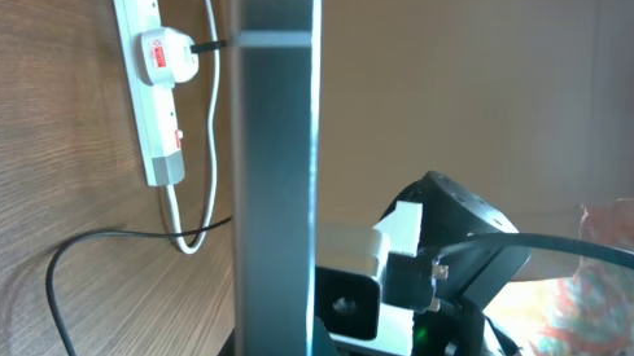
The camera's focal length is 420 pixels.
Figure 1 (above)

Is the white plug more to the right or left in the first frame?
left
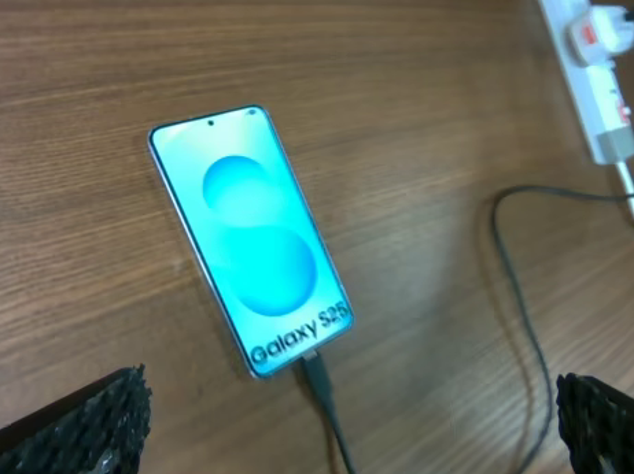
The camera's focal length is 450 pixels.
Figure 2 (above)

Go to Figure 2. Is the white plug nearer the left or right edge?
right
